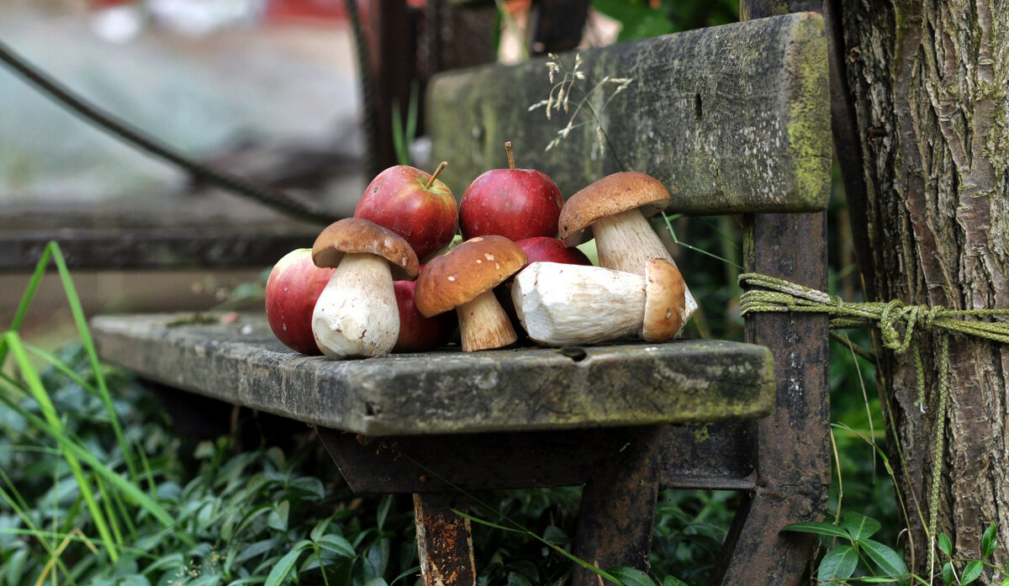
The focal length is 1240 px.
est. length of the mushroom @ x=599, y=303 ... 114 mm.
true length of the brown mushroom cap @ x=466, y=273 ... 79 mm.
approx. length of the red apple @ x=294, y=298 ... 74 mm.
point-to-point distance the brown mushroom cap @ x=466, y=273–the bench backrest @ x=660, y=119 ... 265 mm.
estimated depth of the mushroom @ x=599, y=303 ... 835 mm.
